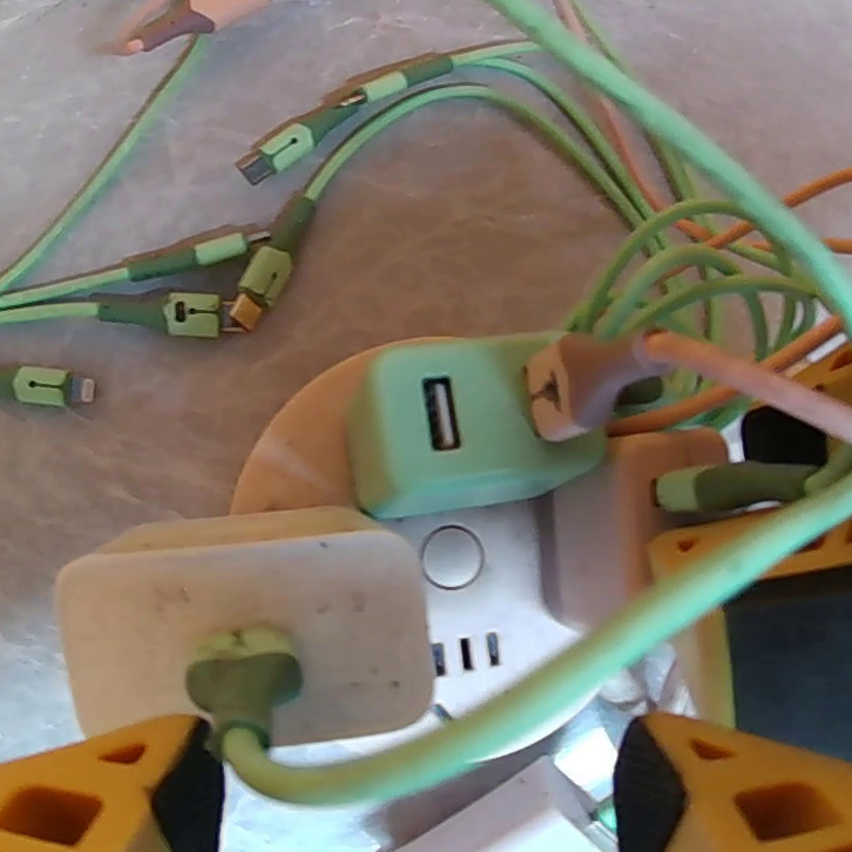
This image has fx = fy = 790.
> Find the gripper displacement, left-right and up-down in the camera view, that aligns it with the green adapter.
1.8 centimetres right and 1.3 centimetres up
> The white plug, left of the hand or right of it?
left
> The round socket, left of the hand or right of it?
right
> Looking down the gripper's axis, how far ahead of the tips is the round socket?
6.8 centimetres
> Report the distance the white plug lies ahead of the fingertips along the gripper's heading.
1.6 centimetres
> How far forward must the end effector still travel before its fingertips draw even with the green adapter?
4.7 centimetres
